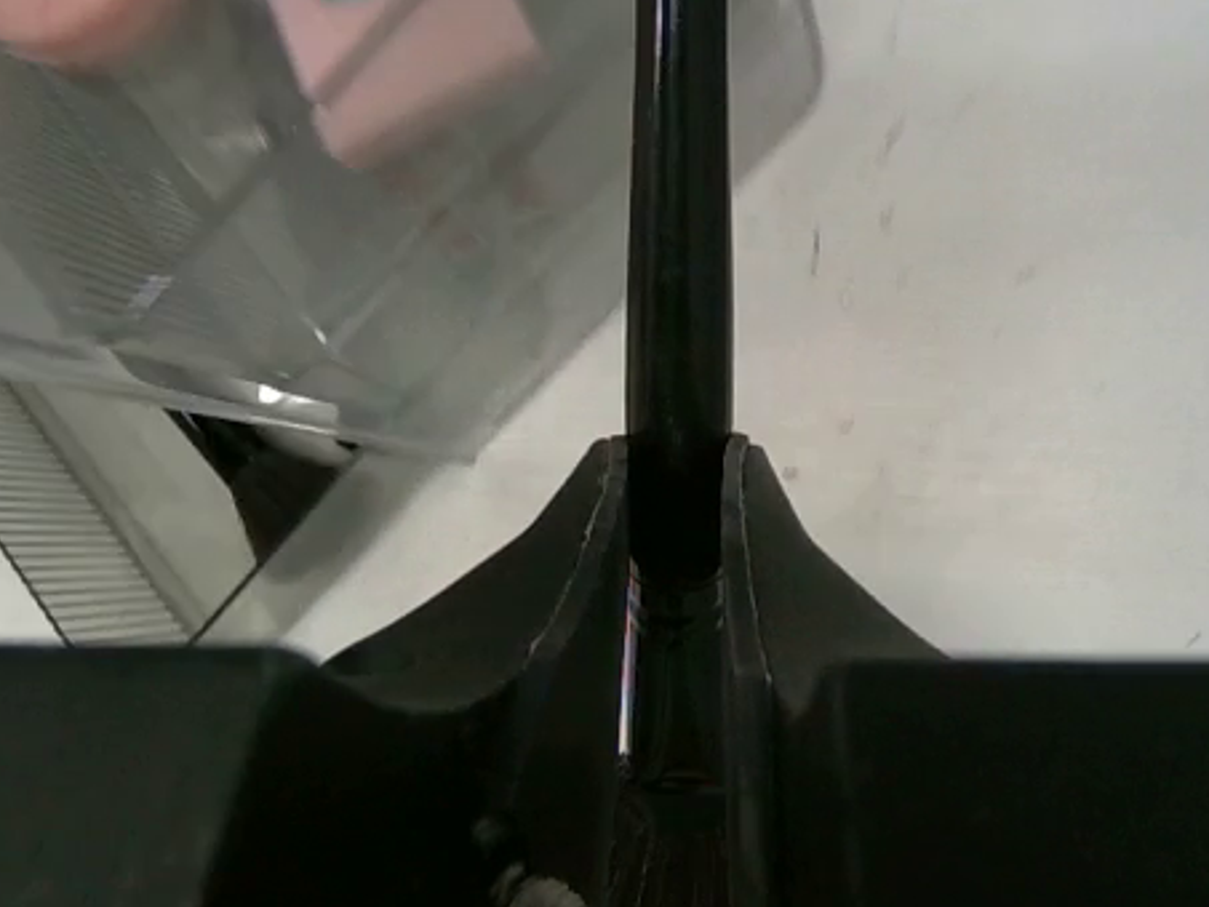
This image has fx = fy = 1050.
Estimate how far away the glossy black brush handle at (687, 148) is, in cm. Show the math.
Real size ~ 1.2 cm
Endpoints: (633, 148), (727, 148)
Size in the image = 727 - 633 = 94 px
Distance from the camera = focal length * real size / size in the image = 1050 * 1.2 / 94 = 13.4 cm
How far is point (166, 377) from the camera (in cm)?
20.0
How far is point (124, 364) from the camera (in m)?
0.19
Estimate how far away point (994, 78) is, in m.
0.33
